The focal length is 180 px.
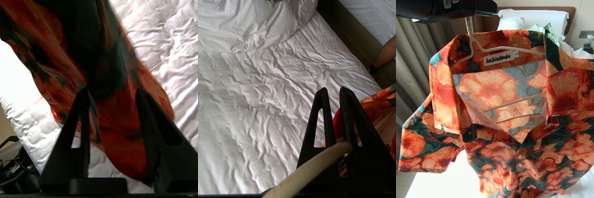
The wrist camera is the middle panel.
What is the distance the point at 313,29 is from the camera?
117.8 cm

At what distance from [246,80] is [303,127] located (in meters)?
0.384

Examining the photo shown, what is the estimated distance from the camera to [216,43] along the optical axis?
3.224 feet

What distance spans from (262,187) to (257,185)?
0.023m

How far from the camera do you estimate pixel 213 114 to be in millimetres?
853

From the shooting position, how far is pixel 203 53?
101.2 cm

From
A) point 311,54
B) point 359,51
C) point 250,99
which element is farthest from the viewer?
point 359,51

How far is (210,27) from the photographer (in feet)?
3.043

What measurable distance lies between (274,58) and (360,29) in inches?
45.92

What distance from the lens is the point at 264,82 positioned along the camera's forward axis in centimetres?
95.7

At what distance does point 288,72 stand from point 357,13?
1.170 meters

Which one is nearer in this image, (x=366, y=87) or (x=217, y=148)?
(x=217, y=148)

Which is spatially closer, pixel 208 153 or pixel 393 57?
pixel 208 153

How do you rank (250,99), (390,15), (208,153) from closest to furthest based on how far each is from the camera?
(208,153)
(250,99)
(390,15)

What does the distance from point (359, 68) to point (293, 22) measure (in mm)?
480

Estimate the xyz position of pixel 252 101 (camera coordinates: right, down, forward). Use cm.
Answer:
(-21.2, 1.2, 90.2)

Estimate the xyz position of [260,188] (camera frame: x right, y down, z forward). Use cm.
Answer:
(-14.0, 35.2, 71.4)

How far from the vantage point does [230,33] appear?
950 mm

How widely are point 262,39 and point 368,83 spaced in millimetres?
647

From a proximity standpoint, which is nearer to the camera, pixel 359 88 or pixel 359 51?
pixel 359 88

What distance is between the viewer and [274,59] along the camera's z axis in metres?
1.035

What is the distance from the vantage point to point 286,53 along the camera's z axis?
1.063 meters

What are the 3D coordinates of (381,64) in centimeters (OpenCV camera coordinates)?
(77.1, -31.4, 156.3)
